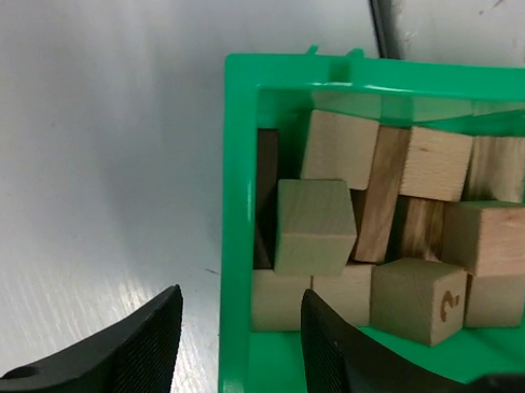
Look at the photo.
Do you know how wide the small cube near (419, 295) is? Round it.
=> approx. 4 centimetres
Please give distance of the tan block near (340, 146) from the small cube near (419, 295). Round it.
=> approx. 7 centimetres
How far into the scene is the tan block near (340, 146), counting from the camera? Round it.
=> approx. 18 centimetres
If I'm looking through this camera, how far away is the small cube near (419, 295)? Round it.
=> approx. 17 centimetres
